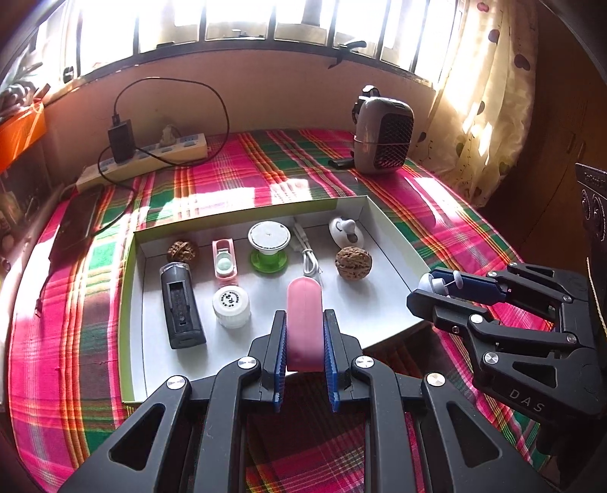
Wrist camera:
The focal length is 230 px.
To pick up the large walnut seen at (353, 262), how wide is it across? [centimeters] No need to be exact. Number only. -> 3
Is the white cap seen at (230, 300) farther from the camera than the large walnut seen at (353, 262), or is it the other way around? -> large walnut
